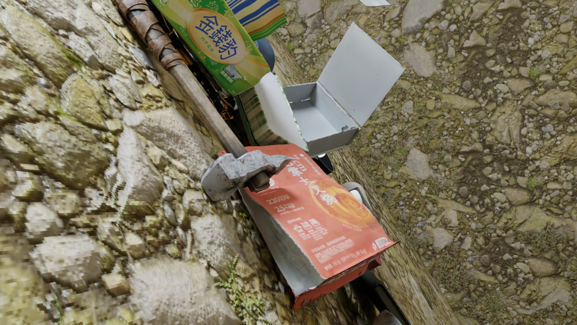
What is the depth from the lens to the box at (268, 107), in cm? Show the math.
Edge pixels: (271, 72), (304, 151)
Real size parallel to the image plane ≈ 14.8 cm
Size in pixels = √((304 − 271)² + (151 − 72)²) = 86 px
Focal length ≈ 410 px
Depth = focal length × real size / size in pixels = 410 × 14.8 / 86 = 70.6 cm
